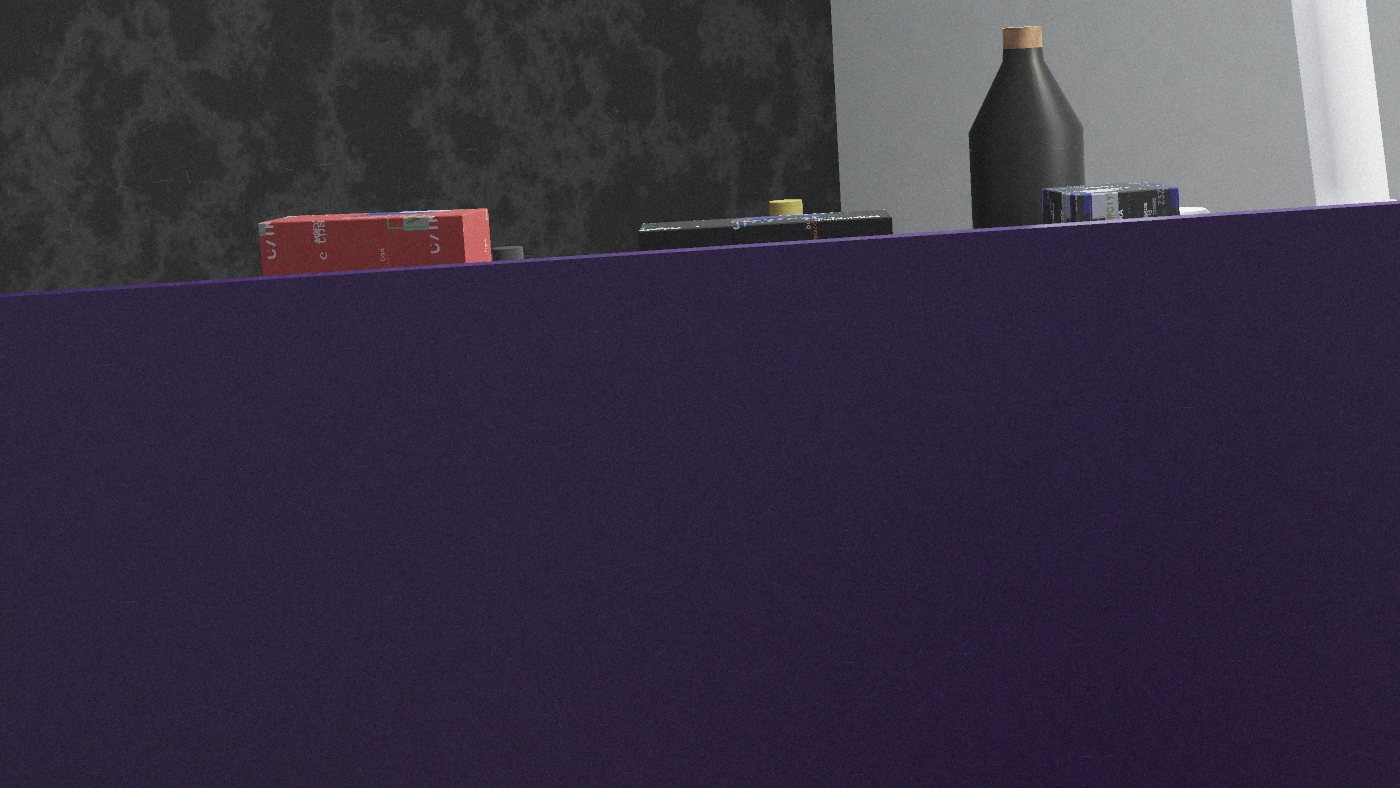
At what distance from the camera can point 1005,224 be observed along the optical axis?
182.8cm

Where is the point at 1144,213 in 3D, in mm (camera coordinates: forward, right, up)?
(1609, 298, 121)

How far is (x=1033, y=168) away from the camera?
181.5 centimetres

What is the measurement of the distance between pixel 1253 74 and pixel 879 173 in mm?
1099

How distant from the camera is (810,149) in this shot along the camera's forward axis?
583.5cm

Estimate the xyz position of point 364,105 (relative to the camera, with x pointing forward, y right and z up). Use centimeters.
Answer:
(495.4, -69.2, 59.5)

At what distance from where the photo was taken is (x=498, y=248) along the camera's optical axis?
7.717ft

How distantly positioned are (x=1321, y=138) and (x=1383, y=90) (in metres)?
2.91

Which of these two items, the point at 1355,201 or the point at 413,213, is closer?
the point at 413,213

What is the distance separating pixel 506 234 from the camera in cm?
522.8

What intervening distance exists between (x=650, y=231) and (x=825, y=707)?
39.2cm

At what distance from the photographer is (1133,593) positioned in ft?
4.85

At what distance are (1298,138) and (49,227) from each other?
2.49m

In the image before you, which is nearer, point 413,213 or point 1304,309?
point 1304,309

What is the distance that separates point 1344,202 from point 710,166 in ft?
12.05

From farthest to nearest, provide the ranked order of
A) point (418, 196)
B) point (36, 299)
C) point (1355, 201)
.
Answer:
point (418, 196) > point (1355, 201) > point (36, 299)

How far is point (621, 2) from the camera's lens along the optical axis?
212.53 inches

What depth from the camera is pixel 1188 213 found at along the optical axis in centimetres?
231.1

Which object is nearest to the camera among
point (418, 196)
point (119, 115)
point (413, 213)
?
point (413, 213)

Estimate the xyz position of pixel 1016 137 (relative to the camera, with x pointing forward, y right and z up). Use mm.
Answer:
(1813, 239, 194)

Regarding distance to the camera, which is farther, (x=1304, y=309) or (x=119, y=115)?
(x=119, y=115)

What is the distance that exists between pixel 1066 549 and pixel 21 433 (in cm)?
63.0

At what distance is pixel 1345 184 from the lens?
199.7 cm
